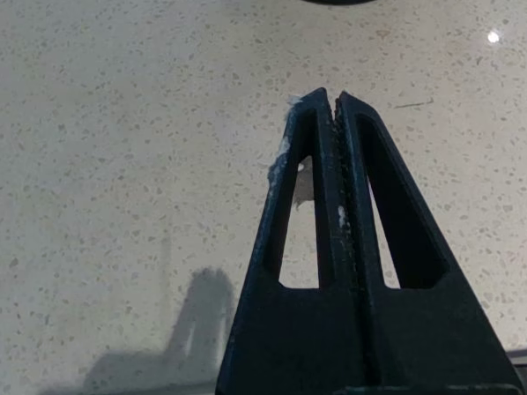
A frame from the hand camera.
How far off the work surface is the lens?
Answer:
It's 30.5cm up.
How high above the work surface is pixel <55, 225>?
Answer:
Its height is 0.0cm.
